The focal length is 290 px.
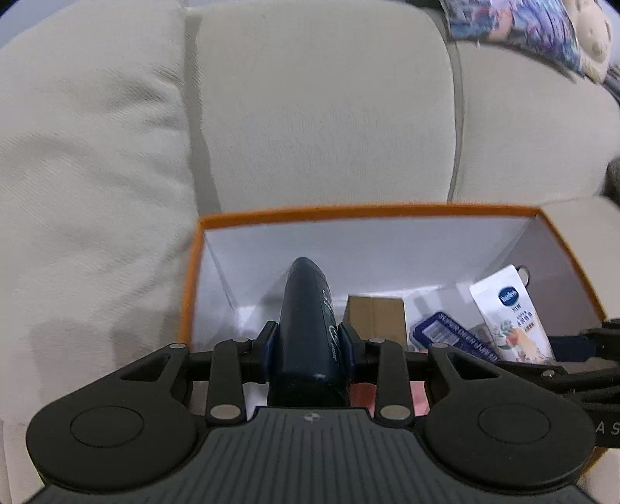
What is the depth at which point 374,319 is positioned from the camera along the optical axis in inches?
7.61

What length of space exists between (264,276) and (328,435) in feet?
0.577

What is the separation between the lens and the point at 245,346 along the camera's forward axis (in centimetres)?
10.1

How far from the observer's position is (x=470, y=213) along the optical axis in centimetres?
19.1

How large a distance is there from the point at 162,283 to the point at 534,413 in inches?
7.54

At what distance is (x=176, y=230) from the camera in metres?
0.180

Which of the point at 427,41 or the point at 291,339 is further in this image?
the point at 427,41

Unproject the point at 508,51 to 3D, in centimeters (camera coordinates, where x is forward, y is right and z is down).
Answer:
(25.7, 28.9, -30.0)

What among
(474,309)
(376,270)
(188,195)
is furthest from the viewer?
(474,309)

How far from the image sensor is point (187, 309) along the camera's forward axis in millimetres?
136

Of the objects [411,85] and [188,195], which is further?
[411,85]

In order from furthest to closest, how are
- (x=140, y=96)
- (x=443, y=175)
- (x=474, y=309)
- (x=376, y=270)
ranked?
(x=443, y=175)
(x=474, y=309)
(x=376, y=270)
(x=140, y=96)

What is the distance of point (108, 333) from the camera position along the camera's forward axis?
142 mm

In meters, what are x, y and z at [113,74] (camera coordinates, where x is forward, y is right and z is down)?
(0.136, -0.138, -0.129)

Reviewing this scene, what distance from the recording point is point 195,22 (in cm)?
20.7

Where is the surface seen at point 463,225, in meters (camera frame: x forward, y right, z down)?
(0.202, 0.120, -0.025)

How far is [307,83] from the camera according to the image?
0.253 metres

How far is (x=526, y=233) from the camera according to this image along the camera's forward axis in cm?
21.6

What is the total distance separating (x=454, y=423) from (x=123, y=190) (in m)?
0.200

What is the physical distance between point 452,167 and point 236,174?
276mm

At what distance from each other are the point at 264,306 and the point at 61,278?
0.174m

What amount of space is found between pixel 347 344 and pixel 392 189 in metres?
0.265

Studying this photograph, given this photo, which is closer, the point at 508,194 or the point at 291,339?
the point at 291,339
